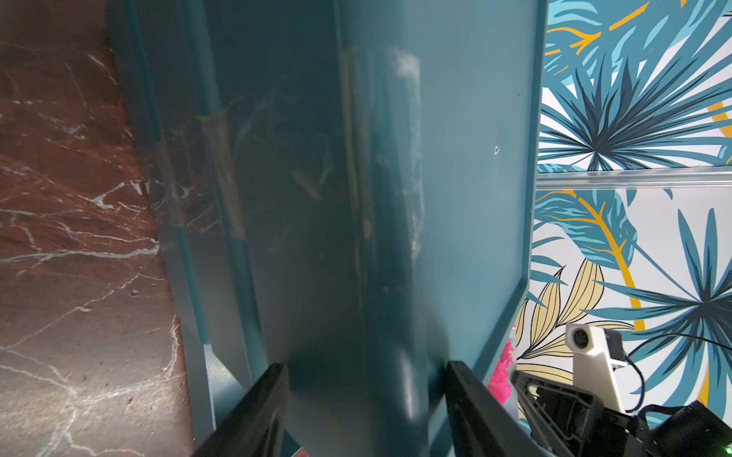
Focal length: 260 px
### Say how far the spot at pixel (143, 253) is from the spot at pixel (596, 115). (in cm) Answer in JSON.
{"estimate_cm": 74.0}

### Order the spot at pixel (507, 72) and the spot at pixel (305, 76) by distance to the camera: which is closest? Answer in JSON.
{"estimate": "spot at pixel (305, 76)"}

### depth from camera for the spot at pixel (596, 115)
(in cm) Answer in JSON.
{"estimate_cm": 50.8}

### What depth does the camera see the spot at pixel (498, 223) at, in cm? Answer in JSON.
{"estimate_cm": 12.2}

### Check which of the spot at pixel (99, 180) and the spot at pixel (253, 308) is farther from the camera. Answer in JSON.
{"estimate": "spot at pixel (99, 180)"}

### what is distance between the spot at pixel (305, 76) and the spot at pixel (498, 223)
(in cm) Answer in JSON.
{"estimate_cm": 10.6}

